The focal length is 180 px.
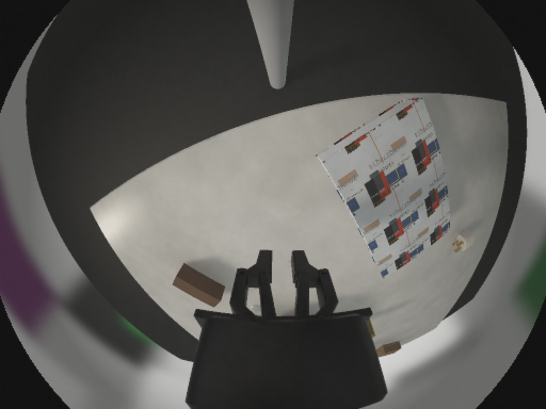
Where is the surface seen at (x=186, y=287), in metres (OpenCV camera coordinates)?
(-0.121, 0.115, 0.210)

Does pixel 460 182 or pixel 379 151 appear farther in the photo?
pixel 460 182

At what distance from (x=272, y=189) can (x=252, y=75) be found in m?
1.023

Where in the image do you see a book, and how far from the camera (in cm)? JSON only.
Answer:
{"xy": [392, 183], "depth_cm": 13.4}

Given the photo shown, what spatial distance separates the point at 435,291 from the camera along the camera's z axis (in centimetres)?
25.8

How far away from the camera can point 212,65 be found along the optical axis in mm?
829

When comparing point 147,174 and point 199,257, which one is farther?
point 199,257

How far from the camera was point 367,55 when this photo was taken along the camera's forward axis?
0.745 meters

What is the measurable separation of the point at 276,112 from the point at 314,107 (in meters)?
0.935

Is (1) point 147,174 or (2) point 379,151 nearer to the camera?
(2) point 379,151

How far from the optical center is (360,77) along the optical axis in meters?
0.819

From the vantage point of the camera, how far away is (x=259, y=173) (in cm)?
16.9

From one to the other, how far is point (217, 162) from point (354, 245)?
7.23 inches

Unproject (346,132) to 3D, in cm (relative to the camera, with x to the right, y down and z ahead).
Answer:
(6.8, -6.7, 14.8)

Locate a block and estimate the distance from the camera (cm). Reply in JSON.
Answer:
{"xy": [198, 285], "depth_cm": 21.4}

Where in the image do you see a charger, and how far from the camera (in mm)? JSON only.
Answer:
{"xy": [464, 240], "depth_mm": 171}

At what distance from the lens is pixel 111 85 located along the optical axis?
2.662 feet

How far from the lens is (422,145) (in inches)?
4.59

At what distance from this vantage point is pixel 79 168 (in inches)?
44.21

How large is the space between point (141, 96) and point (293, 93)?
109.3cm
